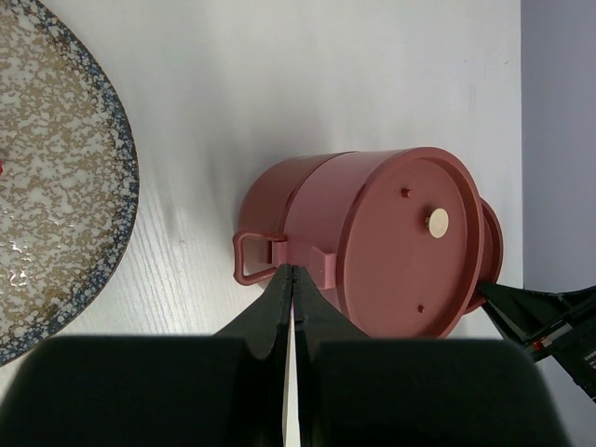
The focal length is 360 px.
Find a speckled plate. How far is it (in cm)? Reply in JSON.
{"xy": [69, 179], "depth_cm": 25.9}
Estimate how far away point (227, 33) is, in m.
0.320
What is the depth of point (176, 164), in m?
0.308
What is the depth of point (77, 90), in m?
0.253
